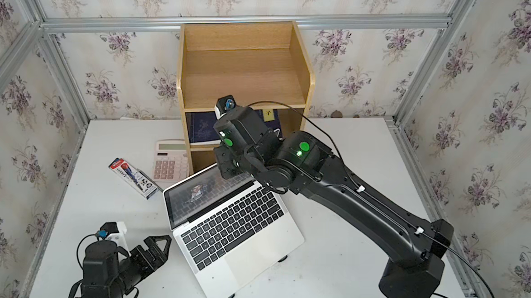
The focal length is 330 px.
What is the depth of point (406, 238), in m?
0.441
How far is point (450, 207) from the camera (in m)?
1.022
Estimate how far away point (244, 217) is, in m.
0.879
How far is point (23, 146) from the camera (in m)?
0.916
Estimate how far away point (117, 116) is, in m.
1.250
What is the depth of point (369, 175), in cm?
107.4
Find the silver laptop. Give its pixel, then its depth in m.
(227, 232), 0.857 m
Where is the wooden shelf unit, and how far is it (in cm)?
(266, 68), 91.8 cm
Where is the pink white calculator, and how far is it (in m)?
(170, 159), 1.075 m
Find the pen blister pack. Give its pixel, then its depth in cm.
(136, 177), 104.3 cm
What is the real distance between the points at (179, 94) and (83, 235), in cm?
36.6
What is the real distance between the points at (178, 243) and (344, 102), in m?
0.806
